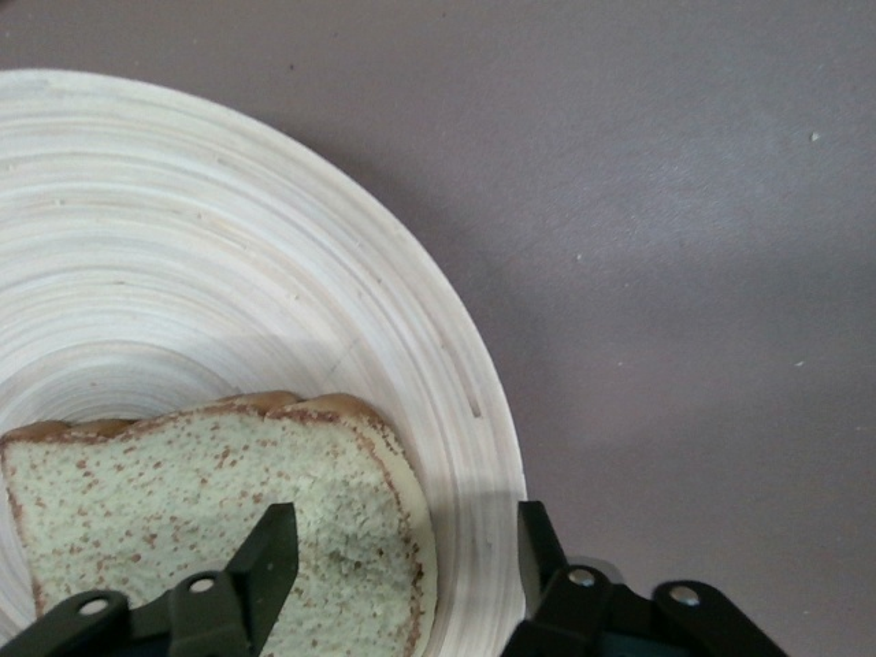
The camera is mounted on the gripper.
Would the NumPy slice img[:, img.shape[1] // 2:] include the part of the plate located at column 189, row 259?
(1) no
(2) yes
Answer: 1
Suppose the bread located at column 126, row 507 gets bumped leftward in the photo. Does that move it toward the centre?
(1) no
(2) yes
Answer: 1
